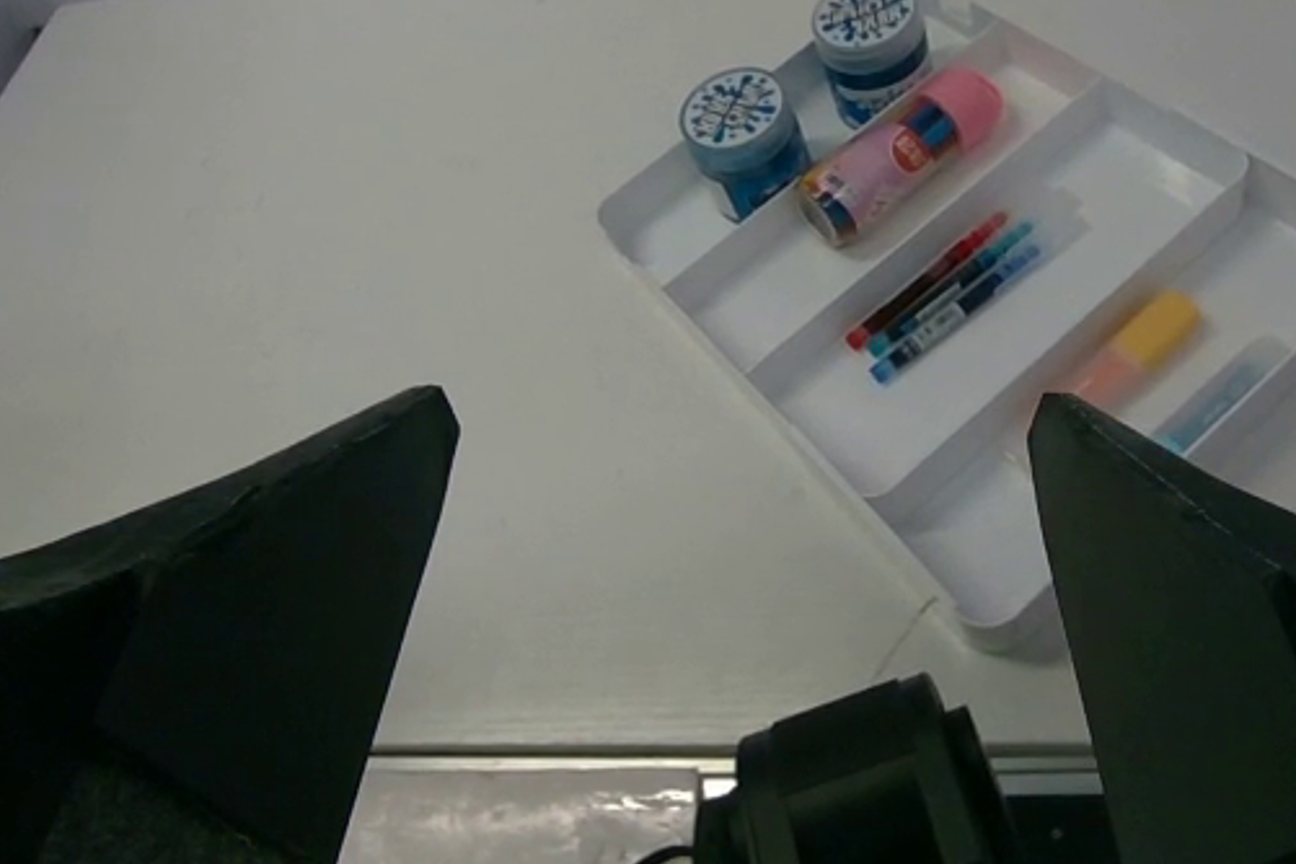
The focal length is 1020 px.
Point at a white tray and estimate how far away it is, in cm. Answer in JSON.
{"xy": [1147, 200], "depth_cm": 54.7}
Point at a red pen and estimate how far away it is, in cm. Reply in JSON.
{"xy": [986, 231], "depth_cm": 55.6}
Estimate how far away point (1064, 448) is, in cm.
13.1
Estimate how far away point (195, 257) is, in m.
0.738
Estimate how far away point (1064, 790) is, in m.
0.407
